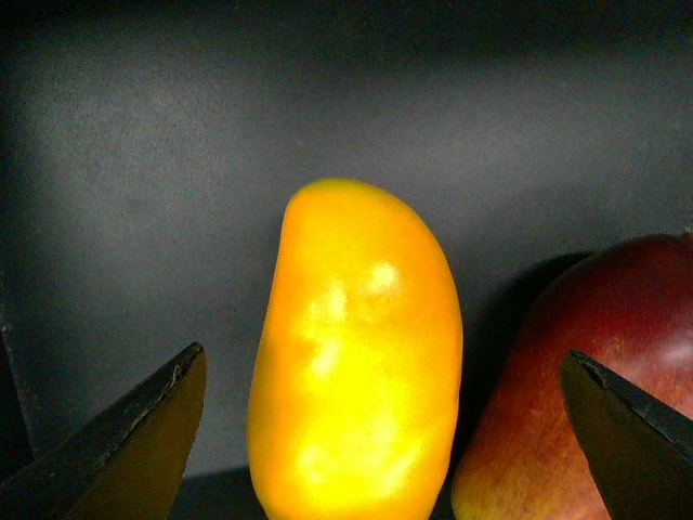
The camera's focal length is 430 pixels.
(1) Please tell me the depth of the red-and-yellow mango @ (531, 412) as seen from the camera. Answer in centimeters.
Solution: 12.5 cm
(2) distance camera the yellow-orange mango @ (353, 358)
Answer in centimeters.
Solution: 10.4 cm
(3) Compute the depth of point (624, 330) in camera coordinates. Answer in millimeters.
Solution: 114 mm
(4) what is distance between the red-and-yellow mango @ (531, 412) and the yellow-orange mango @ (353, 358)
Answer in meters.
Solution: 0.060 m
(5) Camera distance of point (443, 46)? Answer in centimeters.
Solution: 14.8 cm
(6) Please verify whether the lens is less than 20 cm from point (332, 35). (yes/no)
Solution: Yes
